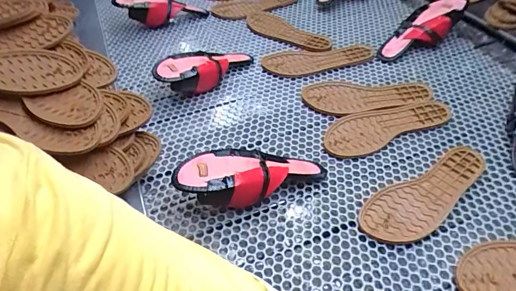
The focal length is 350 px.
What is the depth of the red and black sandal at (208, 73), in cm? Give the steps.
Edges: (152, 69), (252, 61)
True span ~ 21.0 cm
Apparent span = sqrt((252 - 152)**2 + (69 - 61)**2) = 100 px
Depth = focal length * true span / apparent span = 350 * 21.0 / 100 = 73.5 cm
